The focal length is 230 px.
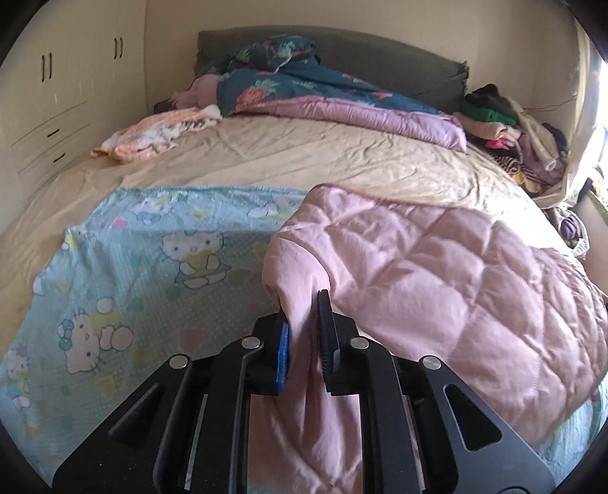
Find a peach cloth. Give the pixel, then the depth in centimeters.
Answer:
(152, 133), 60.5 centimeters

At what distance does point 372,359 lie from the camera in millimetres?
64

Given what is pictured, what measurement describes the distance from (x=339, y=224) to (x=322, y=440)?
0.181 metres

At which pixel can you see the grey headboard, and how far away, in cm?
(380, 53), 122.7 cm

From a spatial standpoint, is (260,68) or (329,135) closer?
(329,135)

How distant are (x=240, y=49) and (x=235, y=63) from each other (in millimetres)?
87

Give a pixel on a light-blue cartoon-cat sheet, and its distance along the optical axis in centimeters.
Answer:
(144, 274), 24.5 centimeters

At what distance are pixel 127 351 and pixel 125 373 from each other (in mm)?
26

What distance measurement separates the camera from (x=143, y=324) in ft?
0.646

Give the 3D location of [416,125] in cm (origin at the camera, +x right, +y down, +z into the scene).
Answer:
(50.6, -52.0, 87.0)

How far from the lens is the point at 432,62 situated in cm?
118.5

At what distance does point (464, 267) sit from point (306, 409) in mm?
160

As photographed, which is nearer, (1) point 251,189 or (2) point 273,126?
(1) point 251,189

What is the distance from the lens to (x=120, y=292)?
0.219 meters

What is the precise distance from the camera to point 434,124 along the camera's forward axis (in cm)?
87.2

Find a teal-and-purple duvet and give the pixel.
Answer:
(323, 99)

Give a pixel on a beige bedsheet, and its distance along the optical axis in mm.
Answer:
(323, 160), 557 mm

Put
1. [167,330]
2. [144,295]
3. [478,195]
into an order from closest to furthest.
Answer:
[167,330], [144,295], [478,195]

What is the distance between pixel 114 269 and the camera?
0.235 m

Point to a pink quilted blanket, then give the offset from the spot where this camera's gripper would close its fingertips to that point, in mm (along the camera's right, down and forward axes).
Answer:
(437, 274), offset (102, -10, 26)

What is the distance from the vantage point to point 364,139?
2.504 ft

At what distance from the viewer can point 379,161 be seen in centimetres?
59.9

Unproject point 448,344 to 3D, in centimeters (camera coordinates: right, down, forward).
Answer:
(8.8, 6.2, 11.3)
